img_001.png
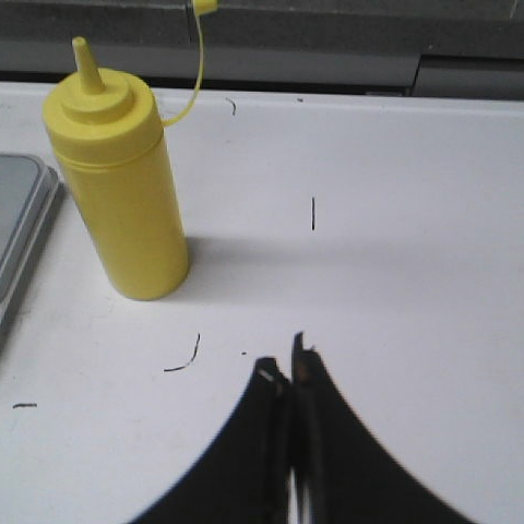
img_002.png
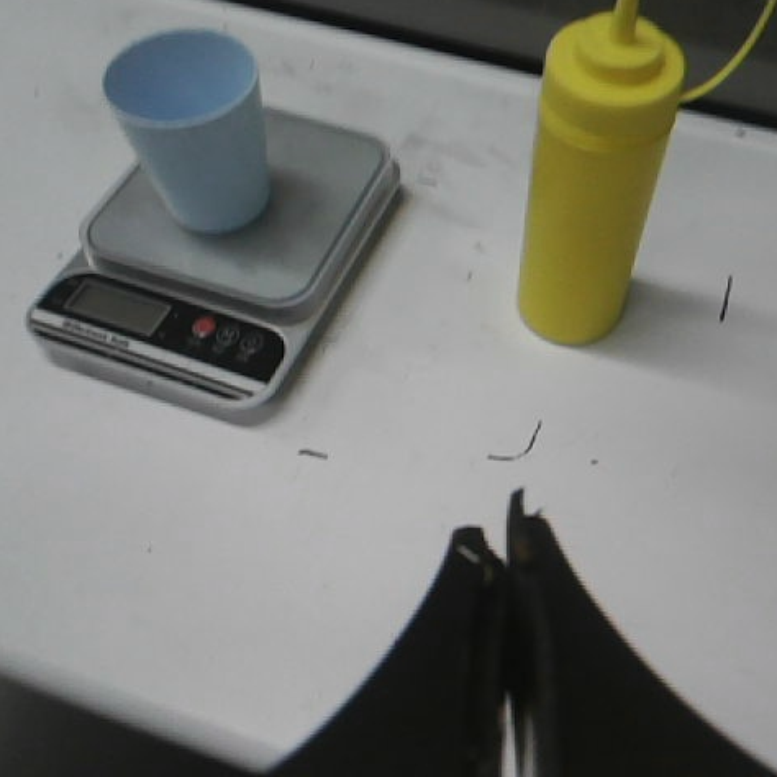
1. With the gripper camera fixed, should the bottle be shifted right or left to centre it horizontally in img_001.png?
right
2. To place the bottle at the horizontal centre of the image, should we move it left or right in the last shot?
left
